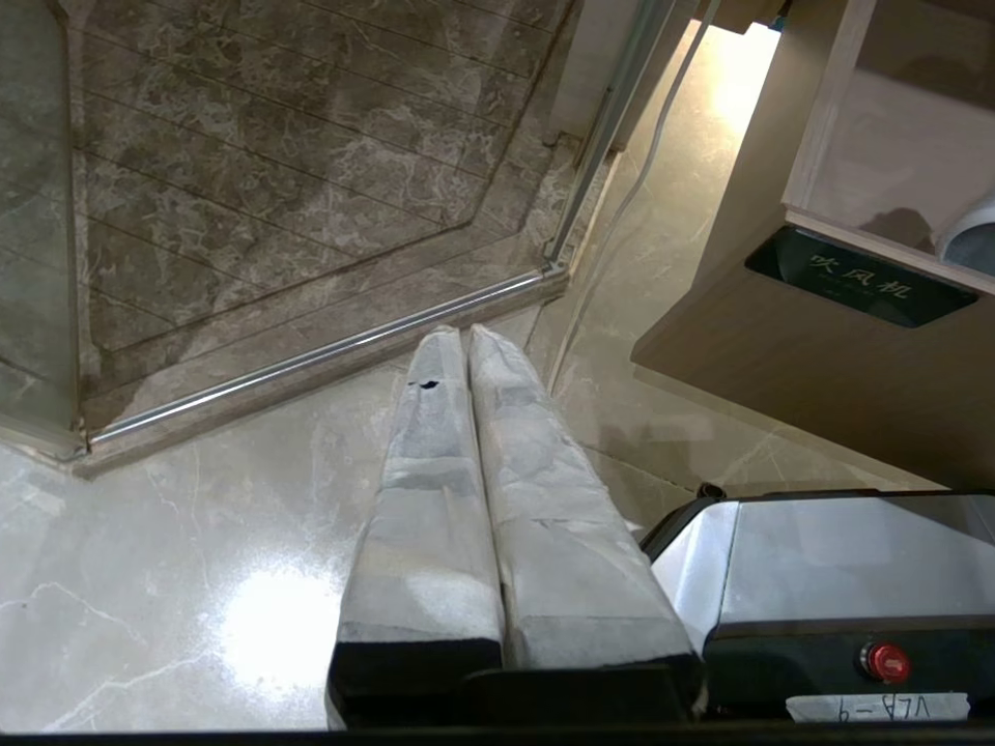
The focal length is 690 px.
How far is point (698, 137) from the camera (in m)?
0.833
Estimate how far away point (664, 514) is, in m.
0.714
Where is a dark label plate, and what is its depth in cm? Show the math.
Pixel: (881, 288)
Edge pixels: (761, 245), (948, 313)
Span in the image = sqrt((948 - 761)^2 + (313 - 245)^2) = 199 px
Actual span: about 9.3 cm
Depth = focal length * actual span / span in the image = 690 * 9.3 / 199 = 32.2 cm
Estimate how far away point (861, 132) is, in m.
0.541
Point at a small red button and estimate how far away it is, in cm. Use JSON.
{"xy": [885, 661], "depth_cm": 44.6}
